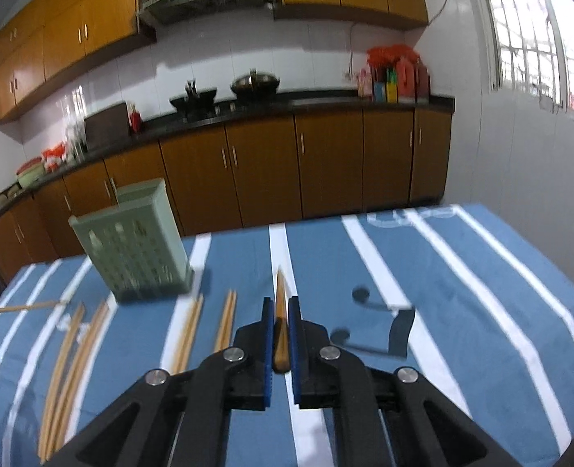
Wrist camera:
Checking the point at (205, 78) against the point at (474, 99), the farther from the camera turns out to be the point at (205, 78).
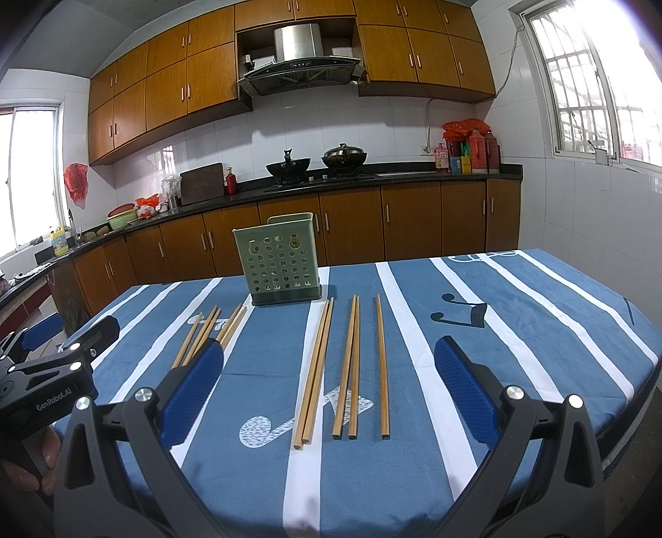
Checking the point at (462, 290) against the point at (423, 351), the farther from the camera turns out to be the point at (462, 290).
